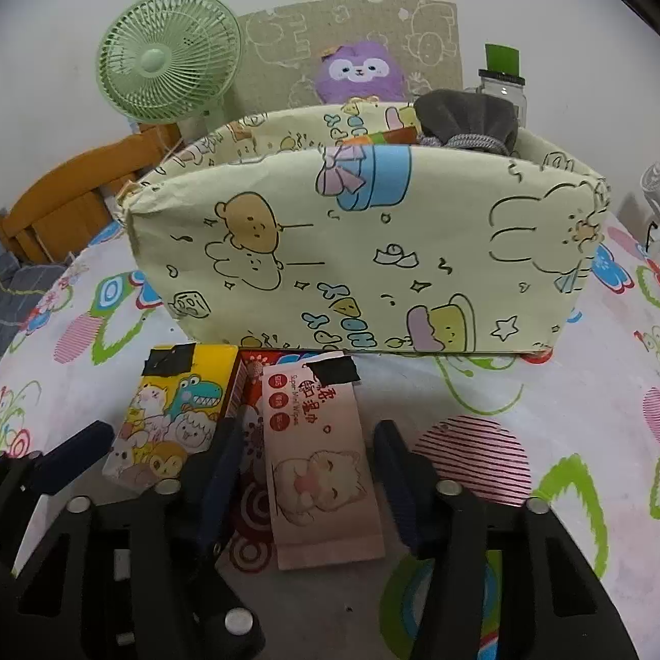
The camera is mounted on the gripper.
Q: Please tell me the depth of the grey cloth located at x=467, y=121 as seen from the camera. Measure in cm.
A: 11.1
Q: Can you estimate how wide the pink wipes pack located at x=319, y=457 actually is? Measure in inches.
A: 1.5
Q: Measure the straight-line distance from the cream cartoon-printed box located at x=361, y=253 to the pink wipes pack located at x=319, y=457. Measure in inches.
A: 3.0
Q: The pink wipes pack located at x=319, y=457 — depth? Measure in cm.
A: 11.5
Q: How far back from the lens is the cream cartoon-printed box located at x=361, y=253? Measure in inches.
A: 4.1
